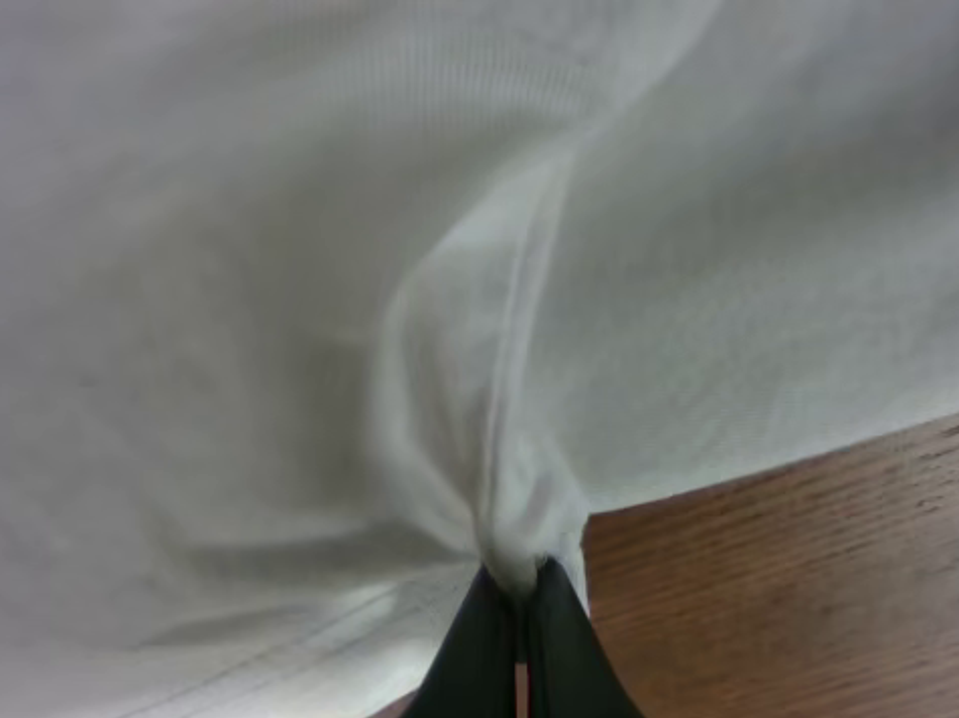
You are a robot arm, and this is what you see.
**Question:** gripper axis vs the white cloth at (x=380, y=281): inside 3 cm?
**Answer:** No.

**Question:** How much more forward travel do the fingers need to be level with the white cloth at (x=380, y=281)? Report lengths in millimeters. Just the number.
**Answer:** 7

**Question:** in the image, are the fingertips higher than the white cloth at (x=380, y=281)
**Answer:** No.

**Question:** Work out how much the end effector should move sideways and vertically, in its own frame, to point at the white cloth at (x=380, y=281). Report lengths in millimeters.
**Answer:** left by 18 / up by 46

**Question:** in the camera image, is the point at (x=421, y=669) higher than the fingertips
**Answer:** No.

